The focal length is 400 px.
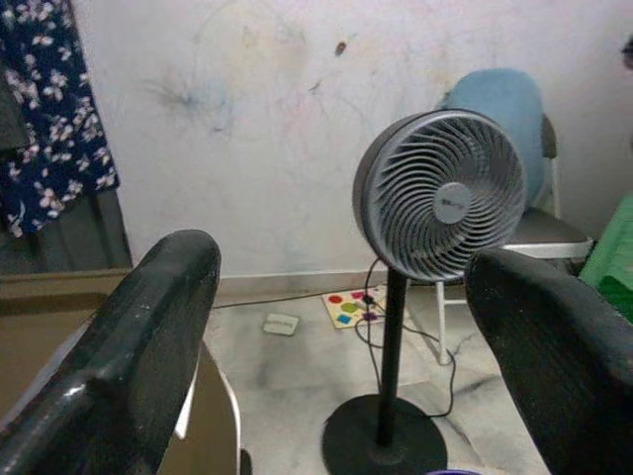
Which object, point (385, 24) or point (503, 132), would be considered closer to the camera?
point (503, 132)

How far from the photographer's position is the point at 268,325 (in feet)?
4.278

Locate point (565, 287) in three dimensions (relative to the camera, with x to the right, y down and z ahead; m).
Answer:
(0.044, 0.009, 0.071)

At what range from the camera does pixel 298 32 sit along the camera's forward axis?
3.805ft

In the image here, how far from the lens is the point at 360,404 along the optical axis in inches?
39.79

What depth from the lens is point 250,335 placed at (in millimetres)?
1258

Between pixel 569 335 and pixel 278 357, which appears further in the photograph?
pixel 278 357

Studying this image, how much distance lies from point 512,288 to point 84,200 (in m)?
1.214

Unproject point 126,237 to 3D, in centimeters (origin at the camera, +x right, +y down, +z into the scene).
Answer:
(-63.4, -0.4, 132.1)

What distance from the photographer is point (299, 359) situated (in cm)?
118.1

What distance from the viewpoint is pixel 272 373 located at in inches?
44.50

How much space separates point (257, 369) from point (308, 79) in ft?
2.841

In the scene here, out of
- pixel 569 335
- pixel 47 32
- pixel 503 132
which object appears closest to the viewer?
pixel 569 335

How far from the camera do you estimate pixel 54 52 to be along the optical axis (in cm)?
87.9

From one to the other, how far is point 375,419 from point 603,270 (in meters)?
0.689

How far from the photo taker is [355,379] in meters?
1.121

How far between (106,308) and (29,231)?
884 millimetres

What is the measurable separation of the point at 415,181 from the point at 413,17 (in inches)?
33.05

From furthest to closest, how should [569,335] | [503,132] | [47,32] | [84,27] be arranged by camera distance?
[84,27] → [47,32] → [503,132] → [569,335]

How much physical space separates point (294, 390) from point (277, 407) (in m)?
0.068

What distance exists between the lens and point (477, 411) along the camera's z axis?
1.021m

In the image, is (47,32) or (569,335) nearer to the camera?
(569,335)

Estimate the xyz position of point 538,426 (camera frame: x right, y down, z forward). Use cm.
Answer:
(4.1, 3.5, 7.4)
